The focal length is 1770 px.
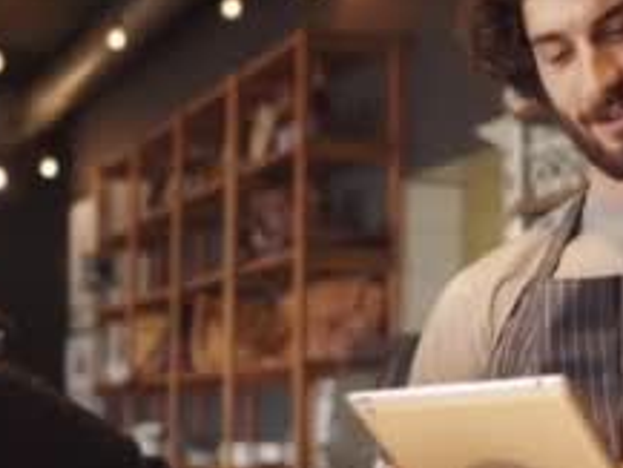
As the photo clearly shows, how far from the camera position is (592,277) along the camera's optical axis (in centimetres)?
199

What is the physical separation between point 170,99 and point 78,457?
9241 mm

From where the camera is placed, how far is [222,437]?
346 inches

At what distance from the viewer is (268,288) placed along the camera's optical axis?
7976mm

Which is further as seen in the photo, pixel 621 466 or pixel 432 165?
pixel 432 165

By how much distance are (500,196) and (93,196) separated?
20.0ft

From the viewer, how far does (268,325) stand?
7573 millimetres

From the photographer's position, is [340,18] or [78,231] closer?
[340,18]

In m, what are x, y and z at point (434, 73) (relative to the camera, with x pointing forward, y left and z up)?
(6.21, -0.43, 0.56)

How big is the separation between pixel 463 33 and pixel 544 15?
330 mm

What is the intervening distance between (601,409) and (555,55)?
0.40 metres

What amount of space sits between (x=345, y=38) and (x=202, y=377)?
252cm

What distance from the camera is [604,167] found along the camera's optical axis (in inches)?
76.8

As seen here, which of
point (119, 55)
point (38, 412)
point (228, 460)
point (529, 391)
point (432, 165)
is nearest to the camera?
point (38, 412)

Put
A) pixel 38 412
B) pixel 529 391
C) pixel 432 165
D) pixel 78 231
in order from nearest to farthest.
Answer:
pixel 38 412
pixel 529 391
pixel 432 165
pixel 78 231

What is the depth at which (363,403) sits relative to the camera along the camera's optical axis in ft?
5.03

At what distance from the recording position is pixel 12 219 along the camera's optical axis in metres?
13.8

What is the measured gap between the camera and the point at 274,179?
761 cm

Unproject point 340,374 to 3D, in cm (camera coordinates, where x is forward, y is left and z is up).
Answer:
(611, -10, -49)

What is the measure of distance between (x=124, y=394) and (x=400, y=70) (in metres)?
4.66

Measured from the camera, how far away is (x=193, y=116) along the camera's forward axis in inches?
343

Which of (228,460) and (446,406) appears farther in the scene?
(228,460)

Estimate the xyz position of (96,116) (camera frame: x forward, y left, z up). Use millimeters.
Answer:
(12405, 1466, 805)
